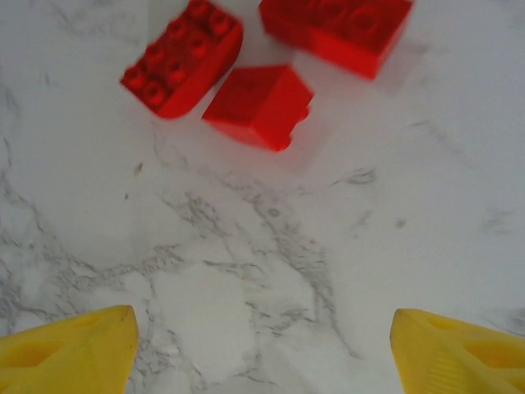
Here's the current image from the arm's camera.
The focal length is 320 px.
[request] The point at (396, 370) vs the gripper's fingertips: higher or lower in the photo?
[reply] Lower
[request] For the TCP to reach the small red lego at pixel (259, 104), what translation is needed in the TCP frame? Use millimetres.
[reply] Left by 2 mm, up by 52 mm and forward by 65 mm
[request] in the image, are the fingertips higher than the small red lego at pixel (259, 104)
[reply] No
